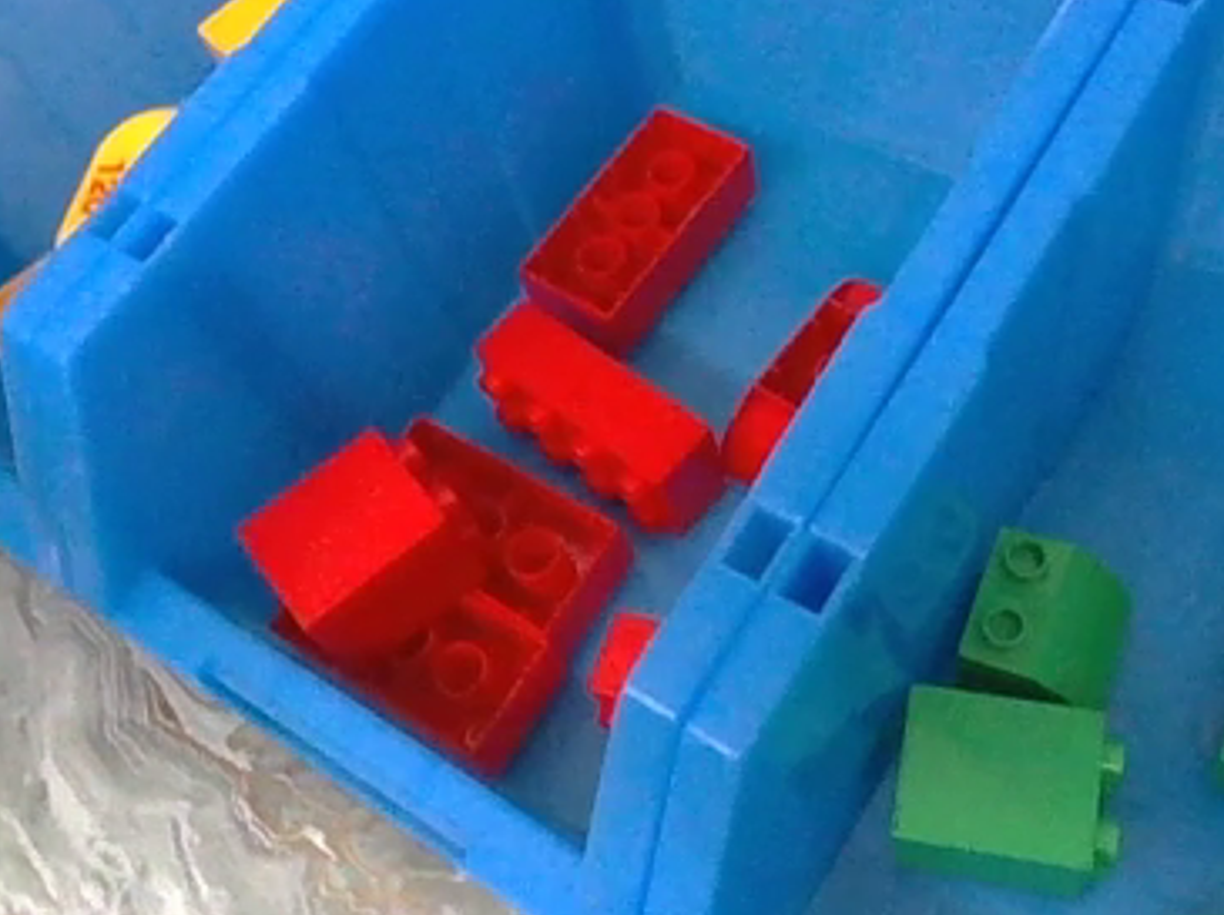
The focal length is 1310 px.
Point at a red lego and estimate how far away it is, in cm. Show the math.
Location: (669, 196)
Endpoints: (591, 184), (696, 268)
Apparent size = √((696 - 591)² + (268 - 184)²) = 134 px
True size ≈ 3.8 cm
Distance from the camera = focal length × true size / apparent size = 1310 × 3.8 / 134 = 37.1 cm
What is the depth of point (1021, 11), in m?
0.297
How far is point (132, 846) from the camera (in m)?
0.324
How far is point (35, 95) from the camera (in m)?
0.394
